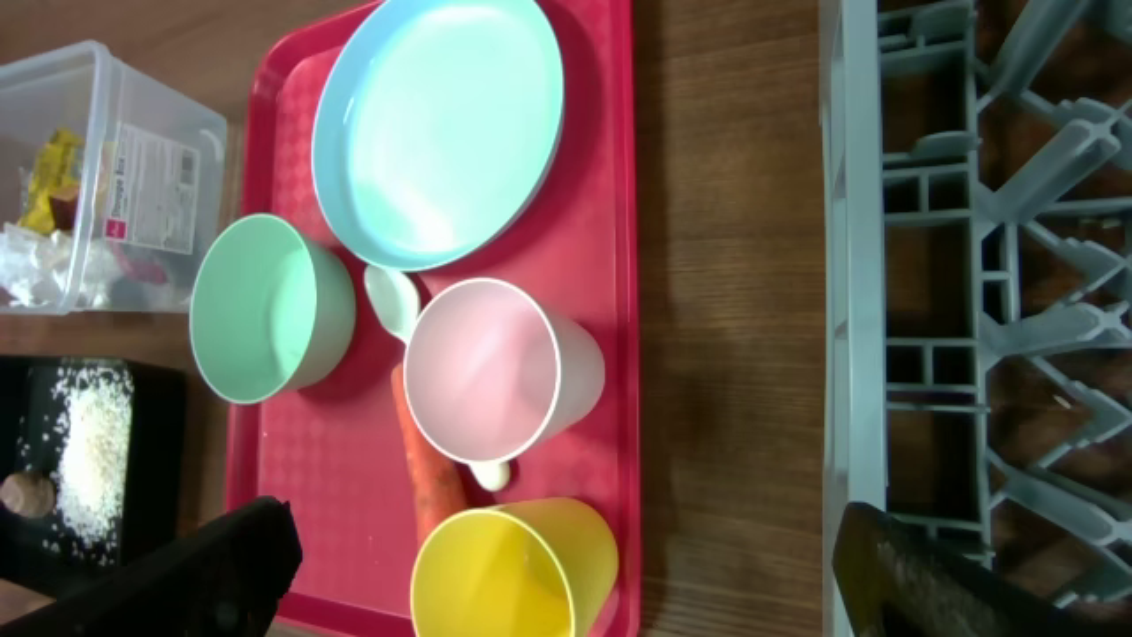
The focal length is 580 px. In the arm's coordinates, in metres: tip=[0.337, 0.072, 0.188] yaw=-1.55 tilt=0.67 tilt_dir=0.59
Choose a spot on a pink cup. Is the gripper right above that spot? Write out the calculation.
Pink cup: at (504, 363)
Spot straight below the gripper: (724, 436)
Error right in the image ≈ -0.108 m
Error up in the image ≈ 0.035 m
Image right, in the arm's axes = (cos(yaw), sin(yaw)) = (cos(-1.55), sin(-1.55)) = (0.021, -1.000)
Image up, in the arm's axes = (-sin(yaw), cos(yaw)) = (1.000, 0.021)
Move = error right × image right + error up × image up = -0.108 × (0.021, -1.000) + 0.035 × (1.000, 0.021) = (0.033, 0.109) m
New position = tip + move = (0.337, 0.072) + (0.033, 0.109) = (0.370, 0.181) m
Length of the move = √(0.033² + 0.109²) = 0.114 m
Lined up (within 0.02 m)? 0.114 ≥ 0.02, so no
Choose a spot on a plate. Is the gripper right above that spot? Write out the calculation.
Plate: at (437, 121)
Spot straight below the gripper: (724, 436)
Error right in the image ≈ -0.171 m
Error up in the image ≈ 0.190 m
Image right, in the arm's axes = (cos(yaw), sin(yaw)) = (cos(-1.55), sin(-1.55)) = (0.021, -1.000)
Image up, in the arm's axes = (-sin(yaw), cos(yaw)) = (1.000, 0.021)
Move = error right × image right + error up × image up = -0.171 × (0.021, -1.000) + 0.190 × (1.000, 0.021) = (0.186, 0.175) m
New position = tip + move = (0.337, 0.072) + (0.186, 0.175) = (0.523, 0.247) m
Length of the move = √(0.186² + 0.175²) = 0.255 m
Lined up (within 0.02 m)? 0.255 ≥ 0.02, so no
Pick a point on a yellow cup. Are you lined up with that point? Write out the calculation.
Yellow cup: at (517, 560)
Spot straight below the gripper: (724, 436)
Error right in the image ≈ -0.103 m
Error up in the image ≈ -0.066 m
Image right, in the arm's axes = (cos(yaw), sin(yaw)) = (cos(-1.55), sin(-1.55)) = (0.021, -1.000)
Image up, in the arm's axes = (-sin(yaw), cos(yaw)) = (1.000, 0.021)
Move = error right × image right + error up × image up = -0.103 × (0.021, -1.000) + (-0.066) × (1.000, 0.021) = (-0.068, 0.102) m
New position = tip + move = (0.337, 0.072) + (-0.068, 0.102) = (0.269, 0.174) m
Length of the move = √((-0.068)² + 0.102²) = 0.123 m
Lined up (within 0.02 m)? 0.123 ≥ 0.02, so no
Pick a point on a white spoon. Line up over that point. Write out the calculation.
White spoon: at (391, 291)
Spot straight below the gripper: (724, 436)
Error right in the image ≈ -0.197 m
Error up in the image ≈ 0.081 m
Image right, in the arm's axes = (cos(yaw), sin(yaw)) = (cos(-1.55), sin(-1.55)) = (0.021, -1.000)
Image up, in the arm's axes = (-sin(yaw), cos(yaw)) = (1.000, 0.021)
Move = error right × image right + error up × image up = -0.197 × (0.021, -1.000) + 0.081 × (1.000, 0.021) = (0.077, 0.199) m
New position = tip + move = (0.337, 0.072) + (0.077, 0.199) = (0.414, 0.271) m
Length of the move = √(0.077² + 0.199²) = 0.213 m
Lined up before moving (within 0.02 m)? 0.213 ≥ 0.02, so no
